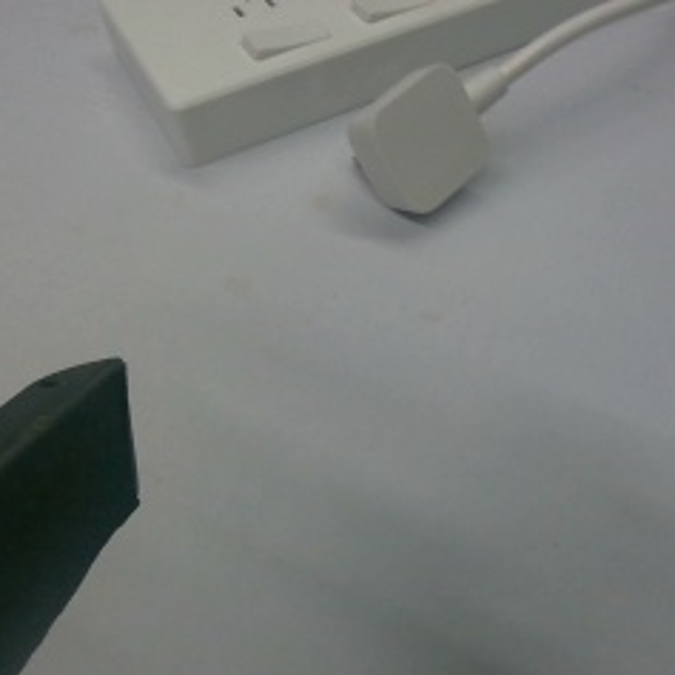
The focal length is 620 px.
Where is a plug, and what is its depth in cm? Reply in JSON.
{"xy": [420, 143], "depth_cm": 18.4}
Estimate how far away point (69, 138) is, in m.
0.229
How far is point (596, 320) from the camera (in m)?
0.178
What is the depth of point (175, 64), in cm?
21.1
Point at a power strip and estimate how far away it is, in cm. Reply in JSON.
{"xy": [249, 66], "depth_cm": 20.9}
